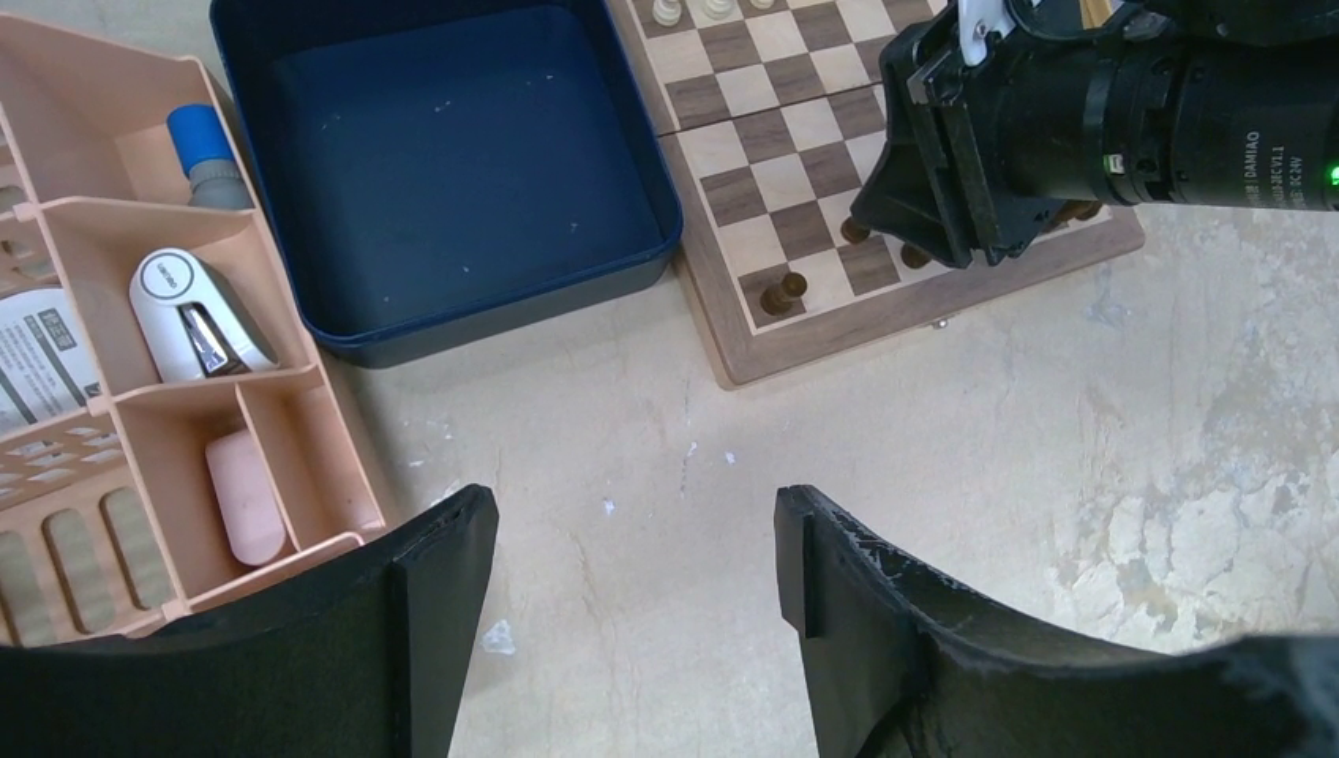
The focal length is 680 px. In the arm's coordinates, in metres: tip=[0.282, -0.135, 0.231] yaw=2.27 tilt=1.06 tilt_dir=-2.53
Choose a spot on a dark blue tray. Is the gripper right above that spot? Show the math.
Dark blue tray: pixel (471, 204)
Where the gripper would land: (594, 523)
Error right in the image ~ -0.074 m
Error up in the image ~ 0.170 m
Image right, in the arm's axes = (cos(yaw), sin(yaw)) = (cos(2.27), sin(2.27)) = (-0.644, 0.765)
Image up, in the arm's axes = (-sin(yaw), cos(yaw)) = (-0.765, -0.644)
Move = error right * image right + error up * image up = -0.074 * (-0.644, 0.765) + 0.170 * (-0.765, -0.644) = (-0.082, -0.166) m
New position = tip + move = (0.282, -0.135) + (-0.082, -0.166) = (0.200, -0.301) m
Length of the move = sqrt((-0.082)**2 + (-0.166)**2) = 0.185 m
Lined up (within 0.02 m)? 0.185 >= 0.02, so no
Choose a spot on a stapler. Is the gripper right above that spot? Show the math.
Stapler: pixel (202, 335)
Where the gripper would land: (594, 523)
Error right in the image ~ -0.174 m
Error up in the image ~ 0.076 m
Image right, in the arm's axes = (cos(yaw), sin(yaw)) = (cos(2.27), sin(2.27)) = (-0.644, 0.765)
Image up, in the arm's axes = (-sin(yaw), cos(yaw)) = (-0.765, -0.644)
Move = error right * image right + error up * image up = -0.174 * (-0.644, 0.765) + 0.076 * (-0.765, -0.644) = (0.054, -0.182) m
New position = tip + move = (0.282, -0.135) + (0.054, -0.182) = (0.336, -0.317) m
Length of the move = sqrt(0.054**2 + (-0.182)**2) = 0.190 m
Lined up (within 0.02 m)? 0.190 >= 0.02, so no
